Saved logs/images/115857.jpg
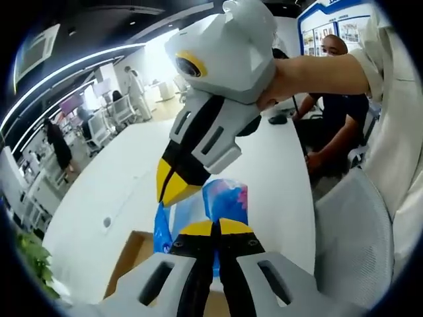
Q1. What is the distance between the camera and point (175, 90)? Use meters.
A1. Roughly 4.18 m.

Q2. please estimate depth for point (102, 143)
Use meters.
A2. Roughly 1.82 m.

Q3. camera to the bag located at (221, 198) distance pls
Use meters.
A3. Roughly 0.13 m.

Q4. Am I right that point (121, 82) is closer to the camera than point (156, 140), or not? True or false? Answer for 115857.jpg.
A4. False.

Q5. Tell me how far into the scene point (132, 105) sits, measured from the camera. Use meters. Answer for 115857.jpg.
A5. Roughly 2.97 m.

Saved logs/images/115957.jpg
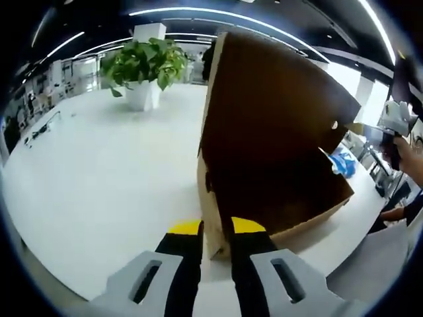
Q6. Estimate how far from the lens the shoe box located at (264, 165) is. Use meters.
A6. Roughly 0.28 m.

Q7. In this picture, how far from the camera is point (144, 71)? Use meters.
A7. Roughly 0.36 m.

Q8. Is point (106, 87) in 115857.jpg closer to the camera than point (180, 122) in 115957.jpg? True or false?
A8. False.

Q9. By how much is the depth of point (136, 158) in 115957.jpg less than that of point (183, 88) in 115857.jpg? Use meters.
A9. 2.31 m.

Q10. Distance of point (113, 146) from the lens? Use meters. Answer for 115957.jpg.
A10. Roughly 0.30 m.

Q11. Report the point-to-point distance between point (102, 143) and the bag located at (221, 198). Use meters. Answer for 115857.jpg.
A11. Roughly 2.62 m.

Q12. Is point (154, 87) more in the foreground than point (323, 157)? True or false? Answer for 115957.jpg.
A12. False.

